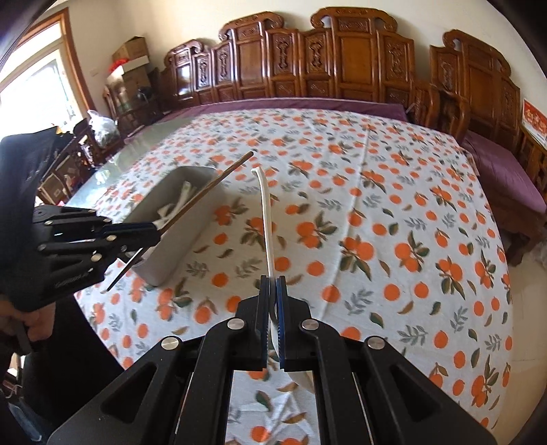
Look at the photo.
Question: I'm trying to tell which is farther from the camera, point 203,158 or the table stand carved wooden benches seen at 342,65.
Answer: the table stand carved wooden benches seen at 342,65

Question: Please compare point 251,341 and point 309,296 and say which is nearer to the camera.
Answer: point 251,341

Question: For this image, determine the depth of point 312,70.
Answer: around 39.3 inches

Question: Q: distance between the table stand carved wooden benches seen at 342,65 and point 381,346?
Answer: around 53.8 inches

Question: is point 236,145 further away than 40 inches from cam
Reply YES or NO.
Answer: NO

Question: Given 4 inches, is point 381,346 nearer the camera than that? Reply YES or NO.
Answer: YES

